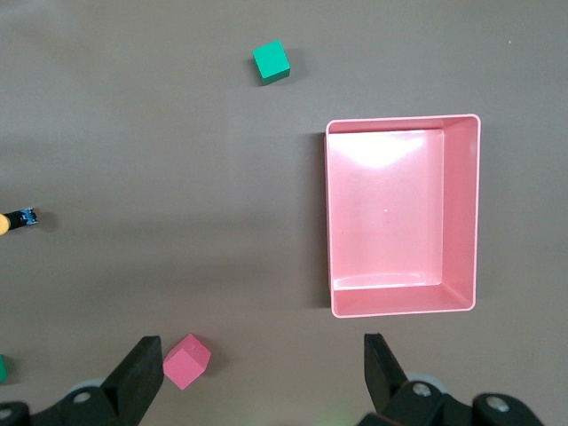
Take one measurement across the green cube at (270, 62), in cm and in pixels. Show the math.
True span ~ 4.8 cm
Edge pixels: (258, 67), (285, 57)
Span in the image = sqrt((285 - 258)**2 + (67 - 57)**2) = 29 px
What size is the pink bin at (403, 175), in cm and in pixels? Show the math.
True span ~ 32.6 cm
Edge pixels: (402, 118), (407, 312)
Span in the image = sqrt((407 - 402)**2 + (312 - 118)**2) = 194 px
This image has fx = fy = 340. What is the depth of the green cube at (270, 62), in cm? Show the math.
Depth = focal length * true span / span in the image = 340 * 4.8 / 29 = 56.3 cm
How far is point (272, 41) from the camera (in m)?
0.607
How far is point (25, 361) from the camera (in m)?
0.688
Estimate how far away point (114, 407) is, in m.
0.110
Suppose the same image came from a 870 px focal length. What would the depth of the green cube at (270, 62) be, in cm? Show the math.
Depth = focal length * true span / span in the image = 870 * 4.8 / 29 = 144.0 cm
